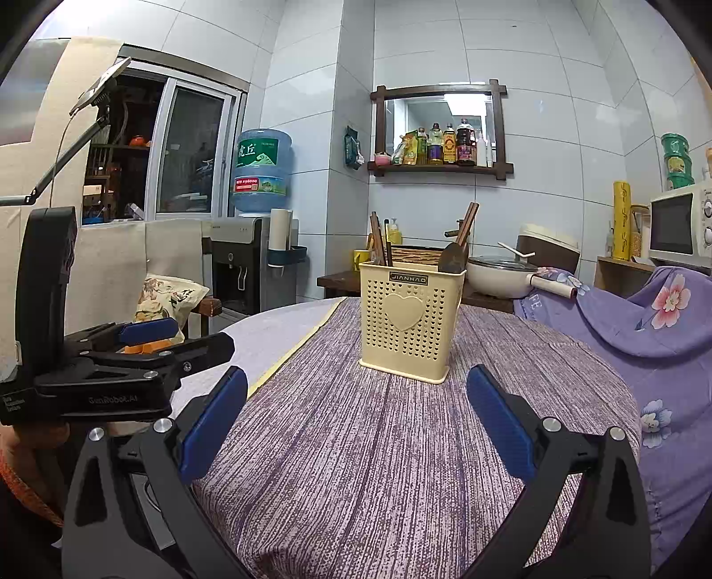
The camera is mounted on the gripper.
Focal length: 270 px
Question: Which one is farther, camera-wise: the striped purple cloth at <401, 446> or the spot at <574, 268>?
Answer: The spot at <574, 268>, I'd say.

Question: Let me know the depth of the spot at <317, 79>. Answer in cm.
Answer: The depth is 108.0 cm.

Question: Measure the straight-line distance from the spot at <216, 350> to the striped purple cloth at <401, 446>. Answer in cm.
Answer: ~19.7 cm

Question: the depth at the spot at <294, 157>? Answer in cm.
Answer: About 121.0 cm from the camera.

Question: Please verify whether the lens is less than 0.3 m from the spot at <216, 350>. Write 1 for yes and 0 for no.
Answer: 1

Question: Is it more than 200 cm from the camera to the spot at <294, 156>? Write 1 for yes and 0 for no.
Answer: 0

